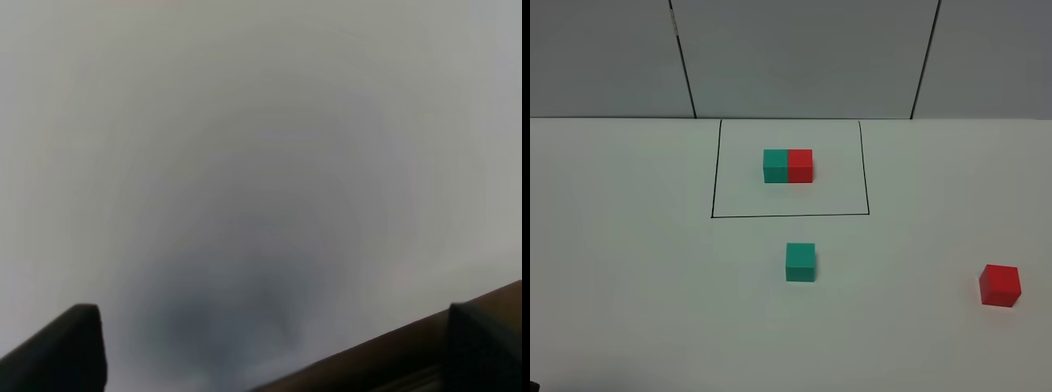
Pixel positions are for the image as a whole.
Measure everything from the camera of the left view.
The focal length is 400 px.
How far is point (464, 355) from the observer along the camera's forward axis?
0.091 metres

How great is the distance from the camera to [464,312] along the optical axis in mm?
93

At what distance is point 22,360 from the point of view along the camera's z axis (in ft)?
0.240

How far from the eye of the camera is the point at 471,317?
0.299ft

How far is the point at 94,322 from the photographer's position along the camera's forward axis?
96 mm

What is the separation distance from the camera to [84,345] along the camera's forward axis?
8.9 centimetres

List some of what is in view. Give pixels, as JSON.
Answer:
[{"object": "brown strip", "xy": [383, 355]}]

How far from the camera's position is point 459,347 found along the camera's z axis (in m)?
0.093
